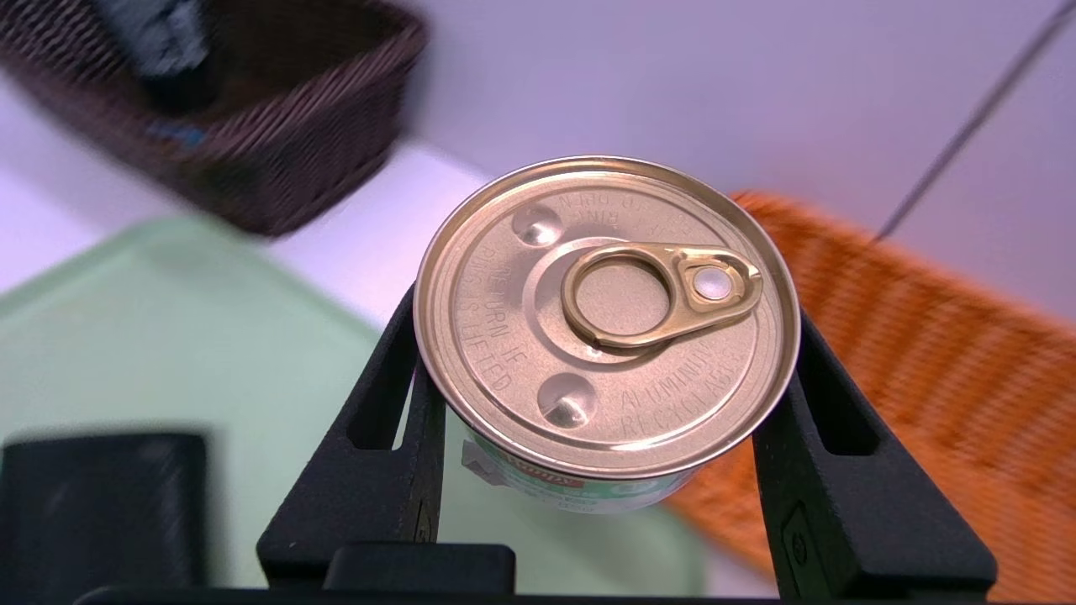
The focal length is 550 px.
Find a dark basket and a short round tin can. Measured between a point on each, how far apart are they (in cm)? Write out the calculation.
Dark basket: pixel (271, 154), depth ≈ 28.6 cm
Short round tin can: pixel (607, 307), depth ≈ 9.4 cm
Offset across the image ≈ 17.4 cm
Depth offset = 28.6 - 9.4 = 19.2 cm
Distance = sqrt(offset across the image^2 + depth offset^2) = sqrt(17.4^2 + 19.2^2) = 25.9 cm
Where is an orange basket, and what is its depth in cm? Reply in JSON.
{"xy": [958, 362], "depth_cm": 28.9}
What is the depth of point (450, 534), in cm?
24.9
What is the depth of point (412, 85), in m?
0.414
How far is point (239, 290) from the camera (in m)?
0.324
